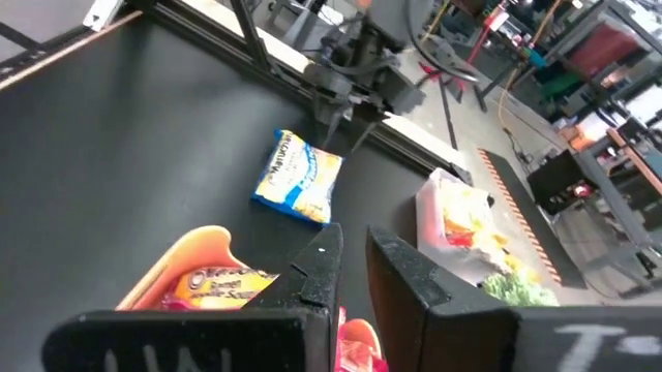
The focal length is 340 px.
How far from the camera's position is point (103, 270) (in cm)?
29.6

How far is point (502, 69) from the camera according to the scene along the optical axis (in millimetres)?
4375

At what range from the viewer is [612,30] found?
3.946 m

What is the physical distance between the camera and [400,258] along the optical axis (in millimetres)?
79

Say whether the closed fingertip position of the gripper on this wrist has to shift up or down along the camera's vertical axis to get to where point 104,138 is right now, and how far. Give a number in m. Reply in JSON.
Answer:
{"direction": "up", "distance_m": 0.068}

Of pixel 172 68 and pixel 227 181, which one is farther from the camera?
pixel 172 68

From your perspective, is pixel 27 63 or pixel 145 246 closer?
pixel 145 246

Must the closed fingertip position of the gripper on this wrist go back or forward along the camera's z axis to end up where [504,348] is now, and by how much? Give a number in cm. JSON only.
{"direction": "back", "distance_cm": 7.1}

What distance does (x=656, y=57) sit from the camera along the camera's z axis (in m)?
3.887

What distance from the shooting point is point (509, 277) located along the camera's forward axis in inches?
17.05

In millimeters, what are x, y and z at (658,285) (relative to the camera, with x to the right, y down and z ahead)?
(2728, 850, 2759)

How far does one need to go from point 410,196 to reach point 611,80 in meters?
5.064

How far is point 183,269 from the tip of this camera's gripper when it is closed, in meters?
0.233

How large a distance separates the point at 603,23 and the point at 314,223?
5.176m

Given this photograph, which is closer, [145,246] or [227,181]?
[145,246]

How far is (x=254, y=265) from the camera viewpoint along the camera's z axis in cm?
37.6

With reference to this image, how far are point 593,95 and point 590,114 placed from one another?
0.878ft

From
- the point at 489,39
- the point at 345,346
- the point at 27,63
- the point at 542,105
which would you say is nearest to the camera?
the point at 345,346

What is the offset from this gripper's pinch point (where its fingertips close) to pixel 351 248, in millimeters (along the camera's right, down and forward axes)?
(20, 72, 358)

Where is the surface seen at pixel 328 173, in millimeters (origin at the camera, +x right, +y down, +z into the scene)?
(-1, -15, 497)

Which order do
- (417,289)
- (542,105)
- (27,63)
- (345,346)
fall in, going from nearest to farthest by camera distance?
(417,289)
(345,346)
(27,63)
(542,105)

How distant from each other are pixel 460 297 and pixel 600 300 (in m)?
3.467

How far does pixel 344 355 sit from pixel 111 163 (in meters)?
0.310

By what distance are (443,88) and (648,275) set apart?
2.564m

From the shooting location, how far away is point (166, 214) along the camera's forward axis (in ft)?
1.176

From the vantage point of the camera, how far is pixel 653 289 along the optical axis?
9.103 feet

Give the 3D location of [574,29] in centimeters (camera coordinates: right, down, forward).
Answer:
(297.1, -186.0, 401.7)
